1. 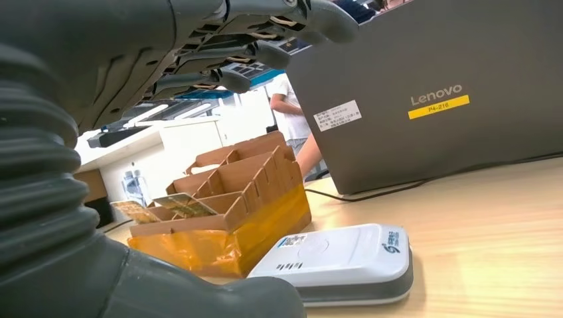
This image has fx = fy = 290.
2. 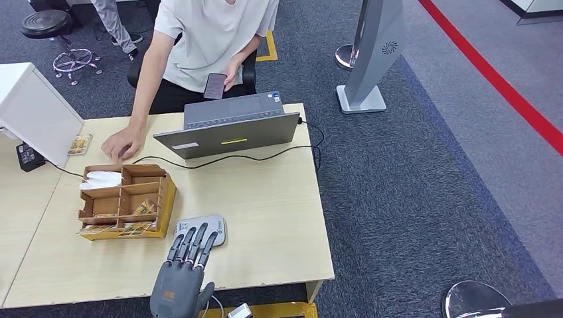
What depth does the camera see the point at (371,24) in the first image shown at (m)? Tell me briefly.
Roughly 0.348 metres from the viewpoint.

